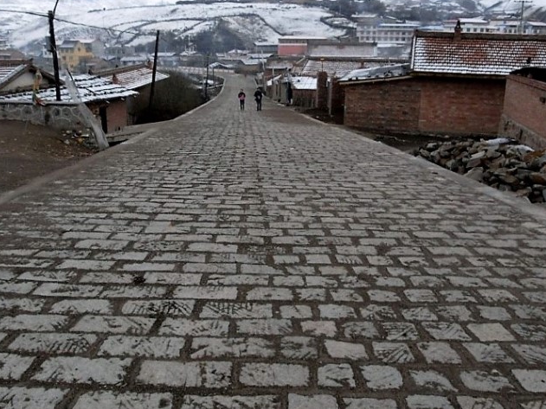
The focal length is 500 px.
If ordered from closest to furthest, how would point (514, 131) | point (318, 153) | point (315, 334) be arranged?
1. point (315, 334)
2. point (318, 153)
3. point (514, 131)

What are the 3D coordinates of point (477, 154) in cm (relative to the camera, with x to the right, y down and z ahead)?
(416, -103, 1040)

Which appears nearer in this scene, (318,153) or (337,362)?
(337,362)

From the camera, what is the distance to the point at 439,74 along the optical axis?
63.9 feet

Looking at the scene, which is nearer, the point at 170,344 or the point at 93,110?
the point at 170,344

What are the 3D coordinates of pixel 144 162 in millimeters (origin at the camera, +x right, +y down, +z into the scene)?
(-2479, -803, 9611)

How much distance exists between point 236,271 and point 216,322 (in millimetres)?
915

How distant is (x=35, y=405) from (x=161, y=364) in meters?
0.66

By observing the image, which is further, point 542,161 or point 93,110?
point 93,110

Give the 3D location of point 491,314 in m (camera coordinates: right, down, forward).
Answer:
(1.52, 0.77, 3.56)

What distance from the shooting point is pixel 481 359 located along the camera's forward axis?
299 cm

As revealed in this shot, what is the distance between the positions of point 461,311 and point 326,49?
72.9 m

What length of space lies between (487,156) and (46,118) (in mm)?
9989

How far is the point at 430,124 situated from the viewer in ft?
66.1

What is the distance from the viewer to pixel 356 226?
5580 millimetres

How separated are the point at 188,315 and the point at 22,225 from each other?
9.56 feet

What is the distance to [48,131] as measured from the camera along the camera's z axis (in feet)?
38.1

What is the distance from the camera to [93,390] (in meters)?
2.55

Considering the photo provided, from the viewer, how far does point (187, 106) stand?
129 ft

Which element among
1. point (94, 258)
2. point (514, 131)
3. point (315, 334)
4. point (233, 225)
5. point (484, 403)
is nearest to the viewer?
point (484, 403)

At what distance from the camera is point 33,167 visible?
28.2 ft

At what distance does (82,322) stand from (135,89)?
30.7 meters

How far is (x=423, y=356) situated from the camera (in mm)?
2983
